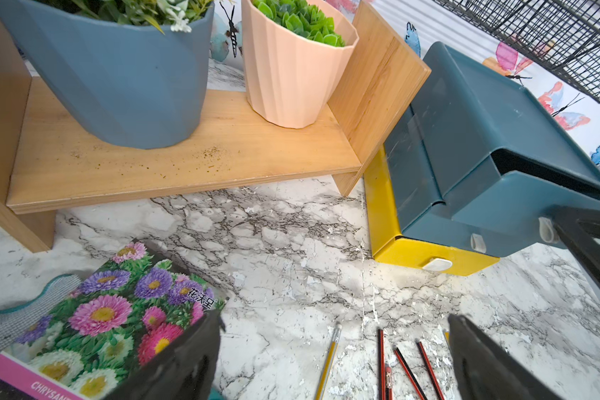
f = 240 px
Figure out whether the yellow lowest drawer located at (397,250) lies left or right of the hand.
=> right
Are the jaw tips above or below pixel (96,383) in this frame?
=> above
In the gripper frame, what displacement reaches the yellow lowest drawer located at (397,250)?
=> 8.6 cm right, 12.3 cm down, 19.1 cm forward
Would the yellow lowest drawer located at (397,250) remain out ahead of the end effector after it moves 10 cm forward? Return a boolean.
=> true
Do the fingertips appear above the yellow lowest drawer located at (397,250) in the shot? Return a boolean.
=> false
